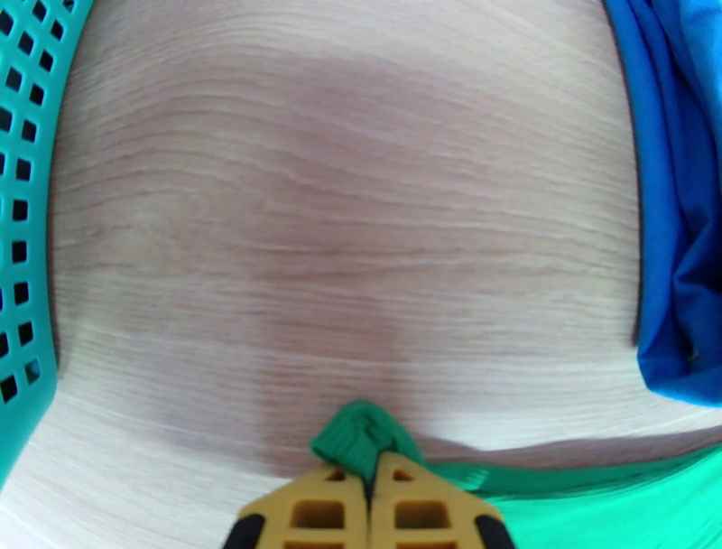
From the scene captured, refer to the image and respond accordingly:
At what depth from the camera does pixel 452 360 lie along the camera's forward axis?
8.9cm

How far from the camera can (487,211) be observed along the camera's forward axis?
85mm

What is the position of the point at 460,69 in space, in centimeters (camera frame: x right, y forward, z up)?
(2.4, 8.1, 5.3)

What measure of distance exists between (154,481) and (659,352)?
0.157m

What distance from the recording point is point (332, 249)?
8.5cm

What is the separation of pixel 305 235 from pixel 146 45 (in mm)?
75

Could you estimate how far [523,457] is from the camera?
0.093 meters

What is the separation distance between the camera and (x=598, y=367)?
0.091 metres

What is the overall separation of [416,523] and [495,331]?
0.163ft

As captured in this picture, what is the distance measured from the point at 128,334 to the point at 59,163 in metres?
0.057

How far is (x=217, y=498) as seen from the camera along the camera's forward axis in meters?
0.092

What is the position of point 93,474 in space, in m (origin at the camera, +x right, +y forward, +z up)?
(-0.095, 0.090, -0.067)

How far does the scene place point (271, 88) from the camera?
0.080 meters

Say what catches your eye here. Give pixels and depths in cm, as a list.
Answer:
- green garment (361,436): 8.5 cm

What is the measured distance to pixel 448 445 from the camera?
92 millimetres
